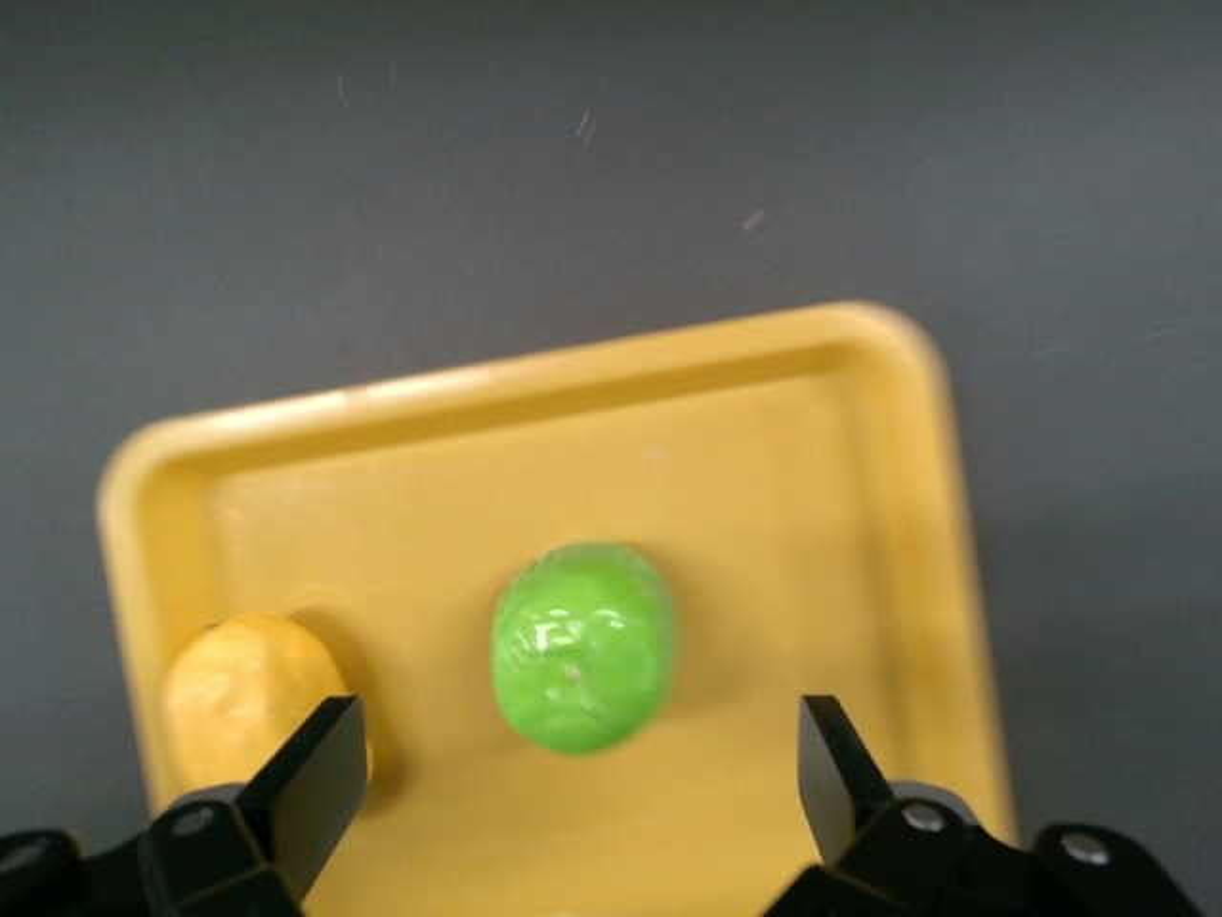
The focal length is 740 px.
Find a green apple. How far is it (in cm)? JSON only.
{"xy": [583, 646], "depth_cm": 23.4}
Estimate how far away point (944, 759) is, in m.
0.287
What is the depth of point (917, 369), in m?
0.277
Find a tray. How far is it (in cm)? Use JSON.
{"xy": [802, 516], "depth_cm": 30.5}
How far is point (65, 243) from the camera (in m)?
0.316
